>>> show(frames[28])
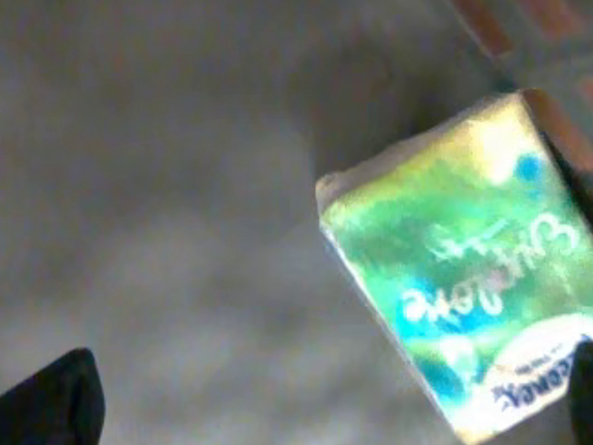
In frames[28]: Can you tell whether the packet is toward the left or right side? Right
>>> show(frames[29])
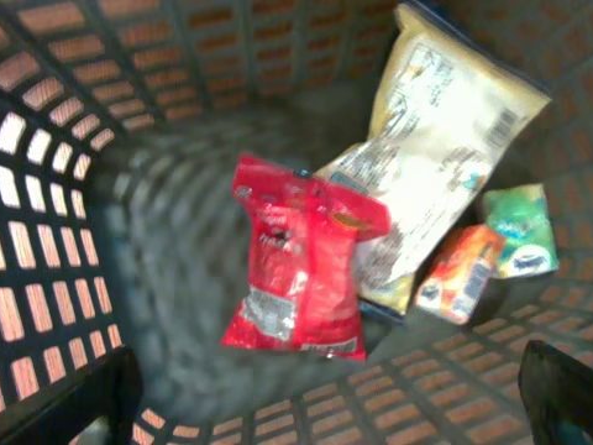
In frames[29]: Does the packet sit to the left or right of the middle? Right
